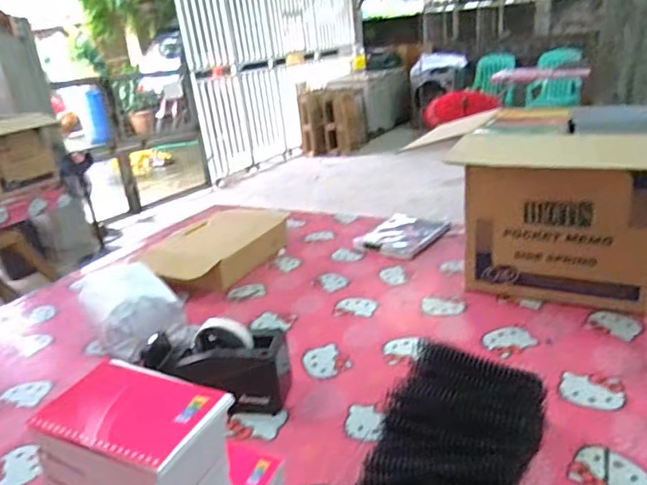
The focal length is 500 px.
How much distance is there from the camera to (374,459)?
0.558 meters

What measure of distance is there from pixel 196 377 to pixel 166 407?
11.86 inches

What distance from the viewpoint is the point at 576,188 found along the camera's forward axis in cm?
79.2

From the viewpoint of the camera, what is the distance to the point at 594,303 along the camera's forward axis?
84.2cm

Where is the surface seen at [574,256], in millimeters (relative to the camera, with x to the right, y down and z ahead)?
(420, 24, 836)

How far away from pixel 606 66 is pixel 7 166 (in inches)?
87.40

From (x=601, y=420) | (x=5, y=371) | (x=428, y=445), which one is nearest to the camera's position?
(x=428, y=445)

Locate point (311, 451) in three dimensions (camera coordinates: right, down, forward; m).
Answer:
(-0.015, 0.258, 0.621)

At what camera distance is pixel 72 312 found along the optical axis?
1.007 m

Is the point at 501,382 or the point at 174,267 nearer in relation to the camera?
the point at 501,382

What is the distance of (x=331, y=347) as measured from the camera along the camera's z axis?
2.690 feet

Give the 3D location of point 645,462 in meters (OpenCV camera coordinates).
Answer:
(0.362, 0.247, 0.562)

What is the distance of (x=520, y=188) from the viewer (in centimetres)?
83.7

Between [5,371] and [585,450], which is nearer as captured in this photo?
[585,450]

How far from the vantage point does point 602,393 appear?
0.659 meters

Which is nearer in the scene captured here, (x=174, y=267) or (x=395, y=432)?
(x=395, y=432)

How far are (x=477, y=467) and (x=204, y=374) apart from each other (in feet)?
1.198

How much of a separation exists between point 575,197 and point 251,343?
556 millimetres

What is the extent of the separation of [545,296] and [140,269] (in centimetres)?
72.0

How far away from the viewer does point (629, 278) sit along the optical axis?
80.0 cm

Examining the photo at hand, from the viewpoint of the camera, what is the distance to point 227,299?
1024mm

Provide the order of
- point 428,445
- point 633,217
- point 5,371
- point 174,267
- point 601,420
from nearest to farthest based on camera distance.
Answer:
1. point 428,445
2. point 601,420
3. point 633,217
4. point 5,371
5. point 174,267

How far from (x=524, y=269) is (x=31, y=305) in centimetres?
100.4
